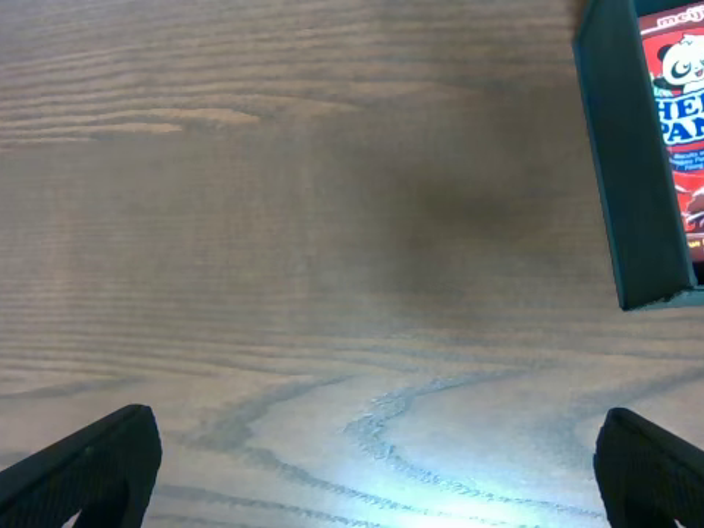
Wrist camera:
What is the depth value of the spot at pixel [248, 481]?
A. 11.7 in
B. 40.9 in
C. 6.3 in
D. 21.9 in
A
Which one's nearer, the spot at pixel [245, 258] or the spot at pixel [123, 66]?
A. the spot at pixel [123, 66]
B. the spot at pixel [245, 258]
B
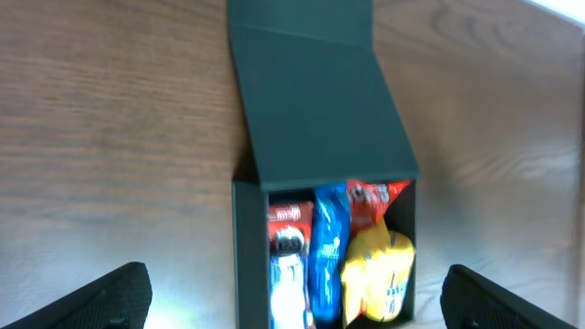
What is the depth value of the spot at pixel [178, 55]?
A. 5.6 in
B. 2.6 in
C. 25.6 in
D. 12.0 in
D
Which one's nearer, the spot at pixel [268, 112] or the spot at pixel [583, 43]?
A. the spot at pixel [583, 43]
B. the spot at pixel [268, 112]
B
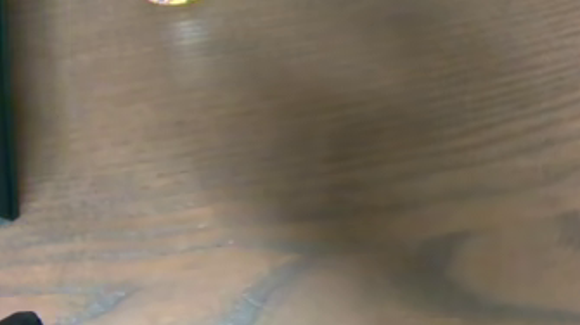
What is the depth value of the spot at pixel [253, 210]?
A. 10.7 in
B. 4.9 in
A
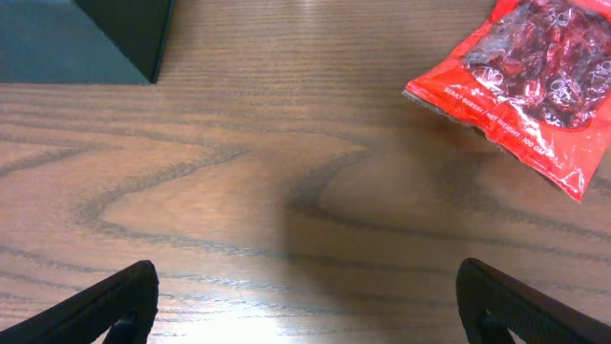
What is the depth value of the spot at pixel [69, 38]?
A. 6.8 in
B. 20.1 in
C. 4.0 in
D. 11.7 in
A
